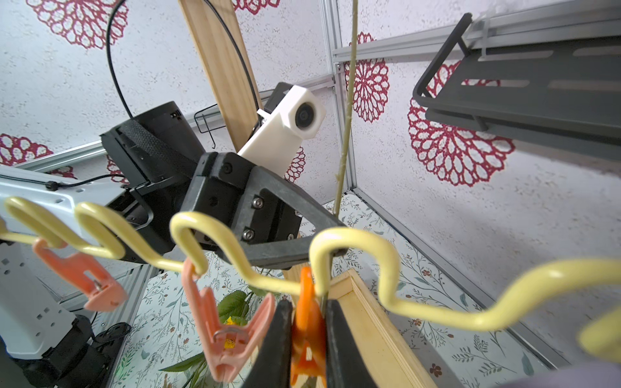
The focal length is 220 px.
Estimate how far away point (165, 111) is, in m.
0.183
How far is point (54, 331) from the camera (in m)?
0.381
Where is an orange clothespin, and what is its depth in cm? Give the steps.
Position in the image: (309, 322)
Endpoints: (292, 326), (325, 326)
Apparent size = 325 − 292 = 33 px
Actual size ≈ 1.3 cm
Depth = focal length × actual size / apparent size = 220 × 1.3 / 33 = 8.7 cm
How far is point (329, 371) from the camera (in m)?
0.075
